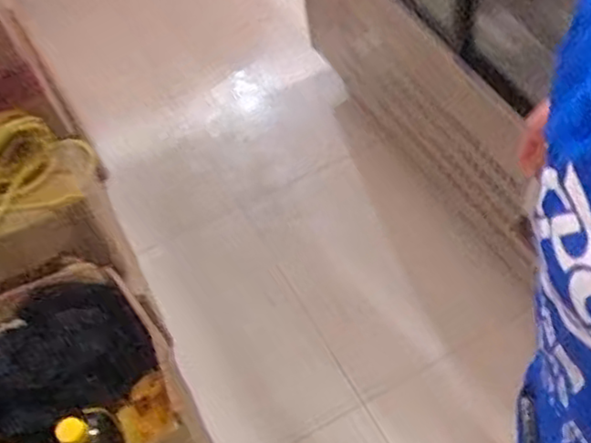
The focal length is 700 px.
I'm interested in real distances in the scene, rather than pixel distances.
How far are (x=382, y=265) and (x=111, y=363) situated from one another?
0.726m

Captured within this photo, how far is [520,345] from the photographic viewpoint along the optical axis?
186.9cm

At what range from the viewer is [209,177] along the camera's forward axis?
1.776 meters

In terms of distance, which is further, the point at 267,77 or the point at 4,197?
the point at 267,77

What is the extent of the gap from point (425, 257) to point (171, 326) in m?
0.702

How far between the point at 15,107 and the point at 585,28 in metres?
1.069

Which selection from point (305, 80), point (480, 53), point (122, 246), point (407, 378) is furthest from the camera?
point (305, 80)

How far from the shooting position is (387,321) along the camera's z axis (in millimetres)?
1788

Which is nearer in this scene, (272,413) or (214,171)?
(272,413)

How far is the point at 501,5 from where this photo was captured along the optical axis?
1.165 metres

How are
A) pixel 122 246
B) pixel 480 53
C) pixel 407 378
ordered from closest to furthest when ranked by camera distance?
pixel 480 53
pixel 122 246
pixel 407 378

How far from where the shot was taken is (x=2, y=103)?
3.915 feet

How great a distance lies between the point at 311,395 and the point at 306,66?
84.6 centimetres

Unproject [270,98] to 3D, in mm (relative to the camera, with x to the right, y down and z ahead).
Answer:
(-58, -314, 1877)

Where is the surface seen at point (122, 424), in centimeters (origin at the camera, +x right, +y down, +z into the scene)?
(-27.8, 33.2, 116.2)

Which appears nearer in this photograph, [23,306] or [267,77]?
[23,306]

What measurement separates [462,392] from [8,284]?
3.538 ft

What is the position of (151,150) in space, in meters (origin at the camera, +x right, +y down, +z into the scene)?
(-0.312, -0.153, 1.646)

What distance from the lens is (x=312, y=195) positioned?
1990 mm

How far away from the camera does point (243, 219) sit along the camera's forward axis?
6.428 ft

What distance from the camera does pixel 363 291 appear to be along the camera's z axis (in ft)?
5.686

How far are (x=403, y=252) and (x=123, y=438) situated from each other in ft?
2.918

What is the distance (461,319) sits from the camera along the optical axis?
186.8 cm
